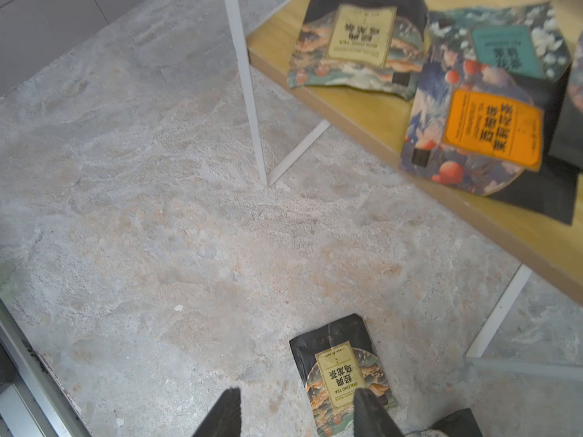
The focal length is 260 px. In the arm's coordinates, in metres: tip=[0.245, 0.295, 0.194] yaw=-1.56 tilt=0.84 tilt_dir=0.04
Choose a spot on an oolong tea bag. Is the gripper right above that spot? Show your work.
Oolong tea bag: pixel (337, 361)
Going straight down, the gripper lands at: (303, 376)
Error right in the picture ~ 0.035 m
Error up in the picture ~ 0.012 m
Picture right, in the arm's axes = (cos(yaw), sin(yaw)) = (cos(-1.56), sin(-1.56)) = (0.011, -1.000)
Picture up, in the arm's axes = (-sin(yaw), cos(yaw)) = (1.000, 0.011)
Move = error right * picture right + error up * picture up = 0.035 * (0.011, -1.000) + 0.012 * (1.000, 0.011) = (0.012, -0.035) m
Target = tip + move = (0.245, 0.295) + (0.012, -0.035) = (0.257, 0.260) m
Length of the move = sqrt(0.012**2 + (-0.035)**2) = 0.037 m
Lined up (within 0.02 m)? 0.037 >= 0.02, so no
